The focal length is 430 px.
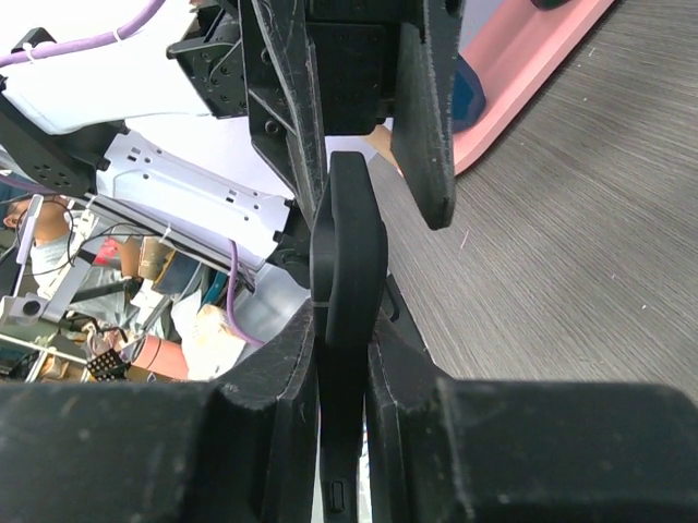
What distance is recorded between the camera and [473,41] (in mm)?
594

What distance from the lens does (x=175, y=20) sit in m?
0.299

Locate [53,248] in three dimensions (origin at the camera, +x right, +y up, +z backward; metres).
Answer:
(-0.513, 0.021, -0.731)

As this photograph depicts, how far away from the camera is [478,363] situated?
390 mm

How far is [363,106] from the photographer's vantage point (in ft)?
0.654

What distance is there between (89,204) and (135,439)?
81.1 centimetres

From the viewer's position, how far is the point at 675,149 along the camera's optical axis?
338mm

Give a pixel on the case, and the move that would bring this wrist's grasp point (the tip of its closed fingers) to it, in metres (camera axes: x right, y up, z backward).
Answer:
(349, 219), offset (0.003, 0.027, 0.053)

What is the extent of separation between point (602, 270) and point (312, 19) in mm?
295

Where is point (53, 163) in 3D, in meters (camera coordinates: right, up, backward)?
(-0.275, 0.090, -0.392)

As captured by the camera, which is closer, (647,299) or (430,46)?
(430,46)

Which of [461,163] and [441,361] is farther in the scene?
[461,163]

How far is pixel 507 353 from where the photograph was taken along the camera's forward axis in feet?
1.221

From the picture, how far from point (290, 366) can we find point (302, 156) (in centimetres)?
8.0

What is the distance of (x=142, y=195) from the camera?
447 mm

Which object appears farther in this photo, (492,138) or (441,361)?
(492,138)

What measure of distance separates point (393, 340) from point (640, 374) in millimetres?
267

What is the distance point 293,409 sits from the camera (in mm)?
63
